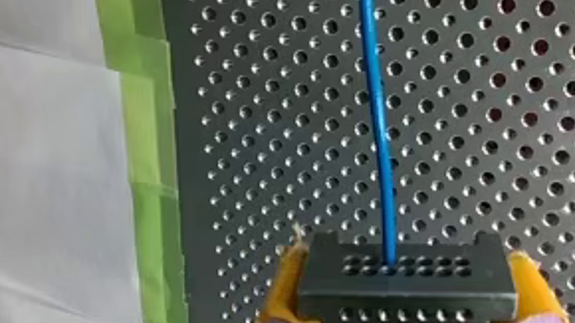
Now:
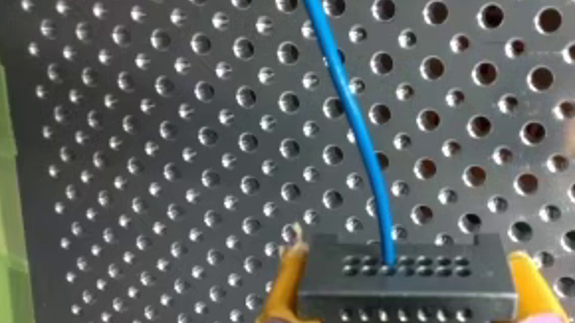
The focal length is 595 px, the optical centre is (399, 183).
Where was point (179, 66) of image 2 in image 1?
[310, 44]
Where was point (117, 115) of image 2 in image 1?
[260, 80]
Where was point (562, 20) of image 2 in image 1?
out of view
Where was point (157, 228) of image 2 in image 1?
[286, 162]
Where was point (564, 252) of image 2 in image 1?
out of view
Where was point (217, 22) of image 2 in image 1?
[341, 13]
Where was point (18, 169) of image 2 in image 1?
[176, 120]
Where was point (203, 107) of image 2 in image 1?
[328, 74]
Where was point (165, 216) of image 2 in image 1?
[293, 153]
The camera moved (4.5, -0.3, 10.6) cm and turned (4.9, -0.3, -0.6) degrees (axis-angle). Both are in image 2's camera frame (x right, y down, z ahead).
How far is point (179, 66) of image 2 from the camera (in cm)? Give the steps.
In image 1: (310, 44)
Lens distortion: small
Without the rotation = (310, 44) rotated by (-4.9, 0.3, 0.6) degrees = (316, 96)
Parallax in x = 316 - 179 = 137 px
Pixels from centre = 316 - 399 = -83 px
Depth = (focal length · move right - pixels from centre · move ahead) / parallax = (595 · 4.5 - (-83) · 10.6) / 137 = (2677.5 - (-879.8)) / 137 = 3557.3 / 137 = 26.0 cm
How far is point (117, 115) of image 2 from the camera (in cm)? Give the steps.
In image 1: (260, 80)
Lens distortion: small
Without the rotation = (260, 80) rotated by (-4.9, 0.3, 0.6) degrees = (266, 130)
Parallax in x = 266 - 117 = 149 px
Pixels from centre = 266 - 399 = -133 px
Depth = (focal length · move right - pixels from centre · move ahead) / parallax = (595 · 4.5 - (-133) · 10.6) / 149 = (2677.5 - (-1409.8)) / 149 = 4087.3 / 149 = 27.4 cm
